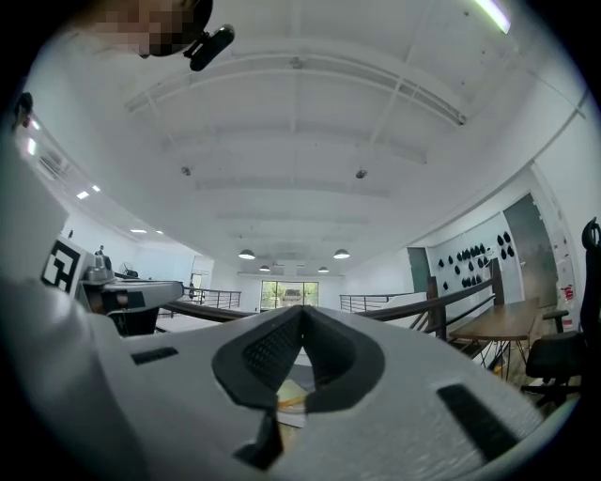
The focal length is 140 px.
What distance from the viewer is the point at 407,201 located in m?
3.024

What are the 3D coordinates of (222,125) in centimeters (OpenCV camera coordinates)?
(-141.8, -193.7, 192.6)

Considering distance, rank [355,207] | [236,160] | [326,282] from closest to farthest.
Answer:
1. [236,160]
2. [355,207]
3. [326,282]

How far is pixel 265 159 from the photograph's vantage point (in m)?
2.749

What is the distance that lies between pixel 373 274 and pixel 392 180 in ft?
11.422

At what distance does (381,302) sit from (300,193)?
4227mm

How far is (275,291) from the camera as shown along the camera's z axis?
22.233ft

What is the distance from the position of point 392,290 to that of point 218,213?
617.3 cm

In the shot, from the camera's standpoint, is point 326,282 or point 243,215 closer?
point 243,215

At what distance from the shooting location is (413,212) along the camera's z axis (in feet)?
9.364

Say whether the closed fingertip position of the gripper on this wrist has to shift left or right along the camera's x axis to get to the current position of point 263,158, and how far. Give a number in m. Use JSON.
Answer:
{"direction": "left", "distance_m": 0.816}

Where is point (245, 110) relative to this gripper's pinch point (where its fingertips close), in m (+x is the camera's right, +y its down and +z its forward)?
(-0.906, -2.057, 1.635)

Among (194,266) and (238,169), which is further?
(194,266)

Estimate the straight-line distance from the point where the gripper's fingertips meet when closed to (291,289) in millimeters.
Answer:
7328

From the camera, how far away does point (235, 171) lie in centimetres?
301.4

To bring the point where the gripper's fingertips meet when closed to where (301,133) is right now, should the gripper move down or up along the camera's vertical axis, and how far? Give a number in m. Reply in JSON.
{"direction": "up", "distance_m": 1.836}

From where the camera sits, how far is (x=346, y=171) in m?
2.994

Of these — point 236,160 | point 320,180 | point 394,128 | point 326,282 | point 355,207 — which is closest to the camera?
point 394,128

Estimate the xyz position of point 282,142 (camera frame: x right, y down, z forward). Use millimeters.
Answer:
(-358, -1640, 2227)

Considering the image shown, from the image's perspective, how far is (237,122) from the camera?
1.925 m

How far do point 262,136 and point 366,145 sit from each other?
189.7 cm

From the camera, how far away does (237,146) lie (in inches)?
90.81

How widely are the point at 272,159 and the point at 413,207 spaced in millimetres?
3409

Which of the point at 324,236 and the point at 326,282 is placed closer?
the point at 324,236

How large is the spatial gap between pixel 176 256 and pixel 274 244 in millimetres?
4421

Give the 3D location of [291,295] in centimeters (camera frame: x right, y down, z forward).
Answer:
(-54.7, 304.4, 677.8)

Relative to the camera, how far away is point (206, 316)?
71.0cm
